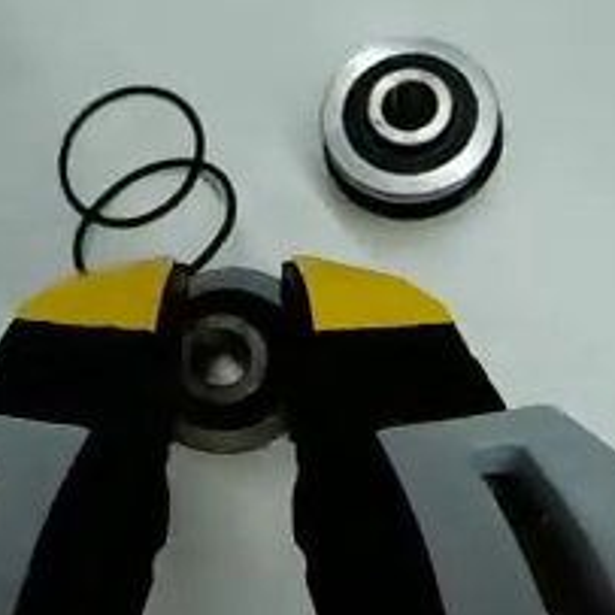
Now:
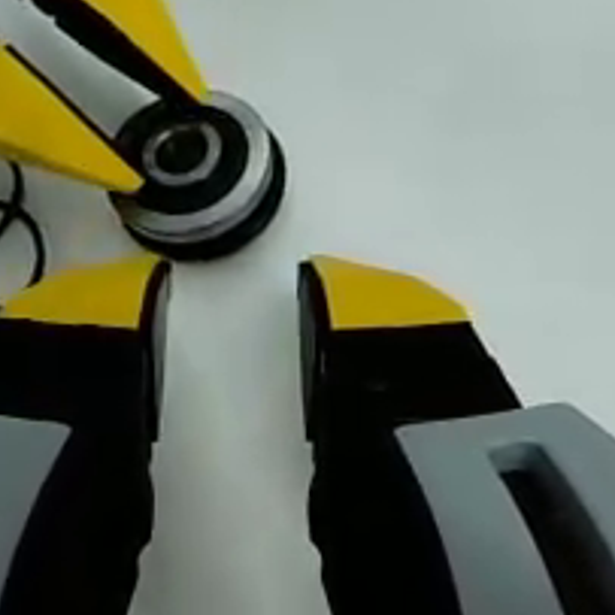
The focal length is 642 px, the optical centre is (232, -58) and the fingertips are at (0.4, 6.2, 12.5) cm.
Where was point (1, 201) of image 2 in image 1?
[184, 159]
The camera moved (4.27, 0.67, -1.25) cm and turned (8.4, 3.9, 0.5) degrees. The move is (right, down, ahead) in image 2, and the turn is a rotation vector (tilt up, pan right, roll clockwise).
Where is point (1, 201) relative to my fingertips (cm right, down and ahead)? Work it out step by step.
In image 1: (184, 159)
Lens distortion: too large to triangulate
Depth by eye ≈ 16.7 cm
Right of the camera ≈ -6.7 cm
Down from the camera ≈ 7.5 cm
From the fingertips = (right, down, depth) − fingertips = (-6.7, 7.5, 16.7) − (0.4, 6.2, 12.5) = (-7.1, 1.3, 4.2) cm
If I closed now, would that point be between the fingertips? no
